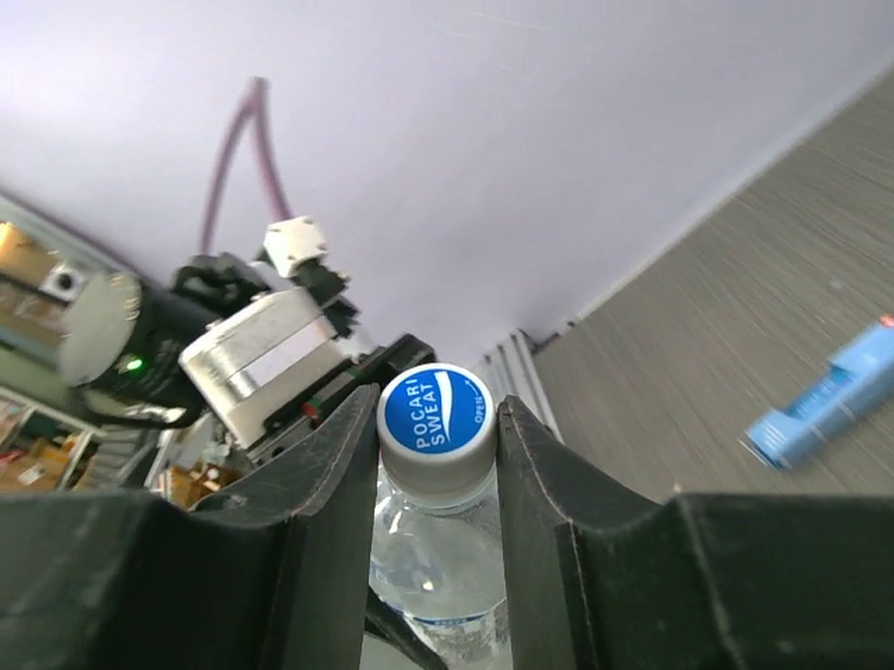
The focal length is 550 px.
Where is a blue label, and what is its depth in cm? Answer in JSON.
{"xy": [436, 411], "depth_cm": 12.9}
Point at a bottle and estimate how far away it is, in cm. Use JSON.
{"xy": [436, 559], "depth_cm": 15.0}
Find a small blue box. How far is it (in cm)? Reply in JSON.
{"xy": [858, 380], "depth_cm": 47.1}
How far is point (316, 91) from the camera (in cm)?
66.6
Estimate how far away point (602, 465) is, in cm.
65.3
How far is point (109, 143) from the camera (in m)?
0.671
